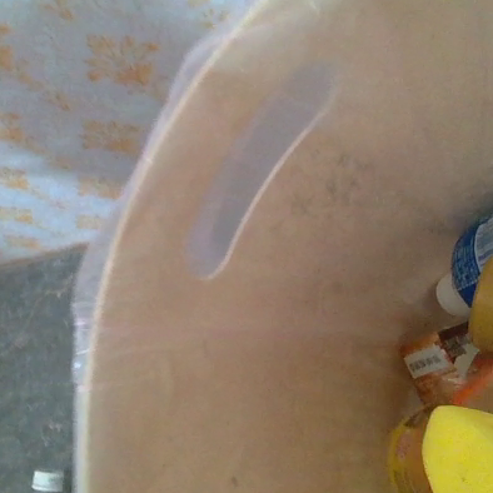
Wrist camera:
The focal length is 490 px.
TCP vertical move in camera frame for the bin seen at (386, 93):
up
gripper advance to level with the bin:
0.122 m
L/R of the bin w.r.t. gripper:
right
